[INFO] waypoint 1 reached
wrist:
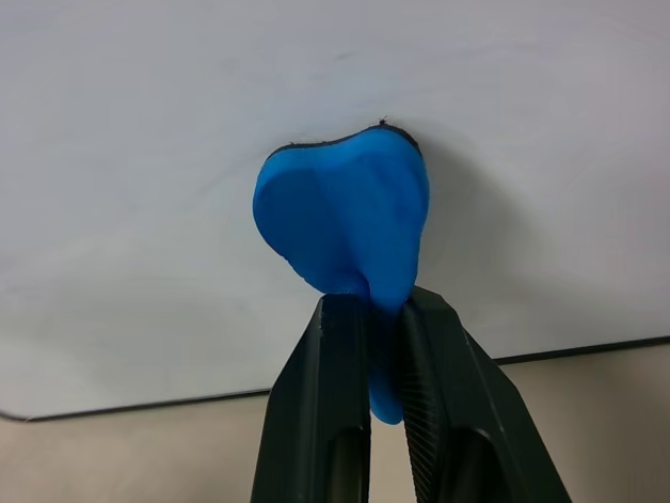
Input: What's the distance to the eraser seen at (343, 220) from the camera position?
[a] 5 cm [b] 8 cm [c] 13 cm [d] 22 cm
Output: b
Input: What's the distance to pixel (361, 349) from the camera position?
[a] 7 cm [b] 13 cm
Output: a
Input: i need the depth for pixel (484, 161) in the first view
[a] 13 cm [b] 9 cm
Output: b
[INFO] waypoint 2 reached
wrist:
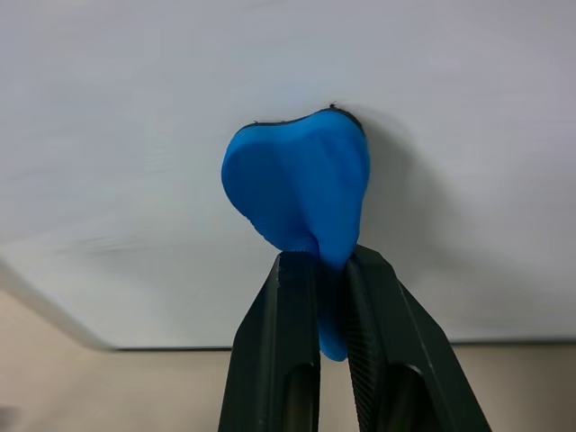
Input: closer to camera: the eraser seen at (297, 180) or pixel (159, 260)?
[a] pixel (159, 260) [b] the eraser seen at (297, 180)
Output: b
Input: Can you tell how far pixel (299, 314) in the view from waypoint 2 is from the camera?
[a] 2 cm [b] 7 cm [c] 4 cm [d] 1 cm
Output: b
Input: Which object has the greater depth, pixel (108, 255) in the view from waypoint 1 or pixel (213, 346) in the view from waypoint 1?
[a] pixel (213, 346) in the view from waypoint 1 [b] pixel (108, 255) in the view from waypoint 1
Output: a
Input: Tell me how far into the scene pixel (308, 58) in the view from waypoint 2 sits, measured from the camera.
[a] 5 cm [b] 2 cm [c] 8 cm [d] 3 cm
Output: c
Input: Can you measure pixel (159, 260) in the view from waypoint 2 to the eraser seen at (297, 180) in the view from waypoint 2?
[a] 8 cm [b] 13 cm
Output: a
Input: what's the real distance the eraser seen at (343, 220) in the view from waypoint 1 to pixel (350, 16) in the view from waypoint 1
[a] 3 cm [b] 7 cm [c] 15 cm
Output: a
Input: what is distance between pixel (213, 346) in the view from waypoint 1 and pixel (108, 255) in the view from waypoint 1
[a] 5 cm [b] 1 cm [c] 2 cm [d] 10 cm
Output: a
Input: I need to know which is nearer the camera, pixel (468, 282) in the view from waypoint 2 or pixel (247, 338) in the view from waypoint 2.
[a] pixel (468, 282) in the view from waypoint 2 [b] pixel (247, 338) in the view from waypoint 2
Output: b
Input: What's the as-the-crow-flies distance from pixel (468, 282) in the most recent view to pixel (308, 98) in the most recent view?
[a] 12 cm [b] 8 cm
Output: b
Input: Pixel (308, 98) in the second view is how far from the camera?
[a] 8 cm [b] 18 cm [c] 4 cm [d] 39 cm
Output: a
